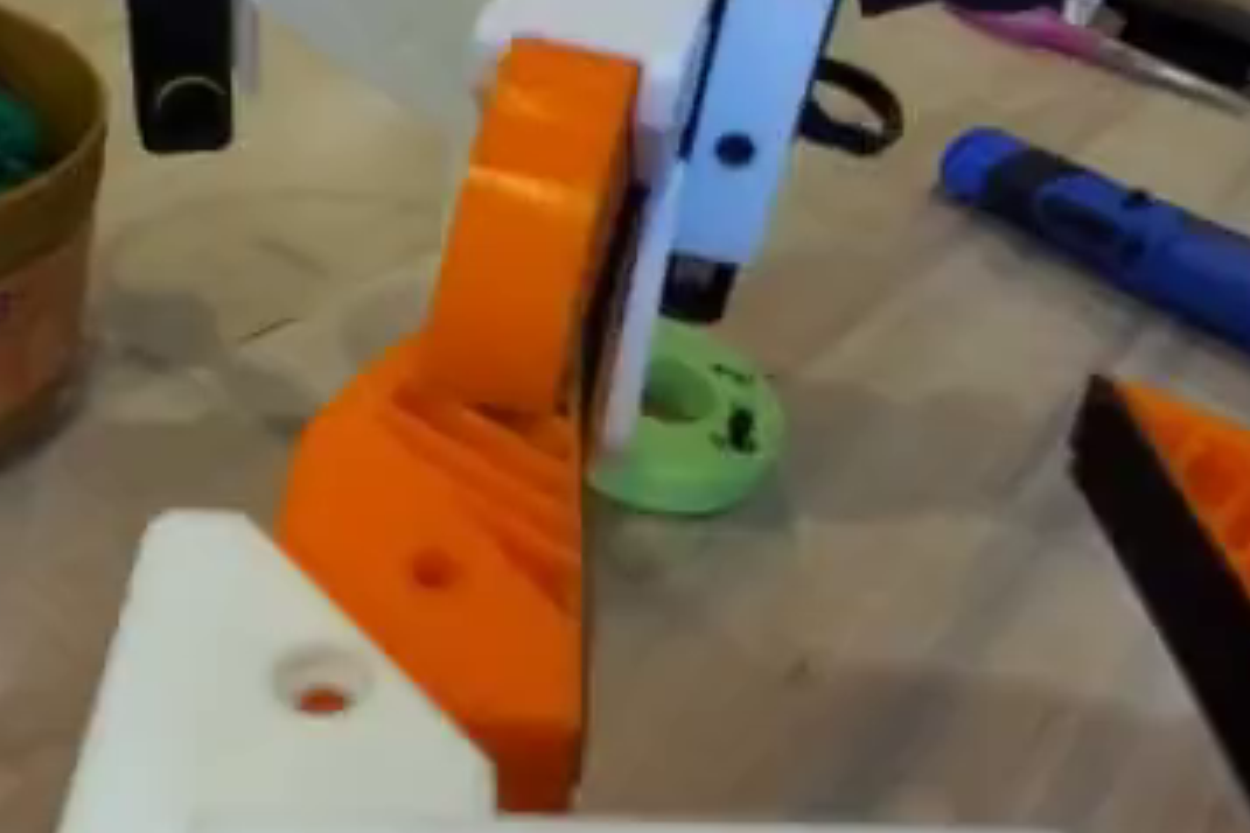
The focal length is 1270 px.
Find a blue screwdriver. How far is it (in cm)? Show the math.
Pixel: (1241, 288)
Opposite edges: (1166, 308), (1210, 221)
Size in pixels = √((1210 − 1166)² + (308 − 221)²) = 97 px
Real size ≈ 4.5 cm
Depth = focal length × real size ÷ size in pixels = 1270 × 4.5 ÷ 97 = 58.9 cm
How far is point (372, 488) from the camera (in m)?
0.138
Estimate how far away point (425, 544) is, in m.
0.129
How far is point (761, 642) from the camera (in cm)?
38.5
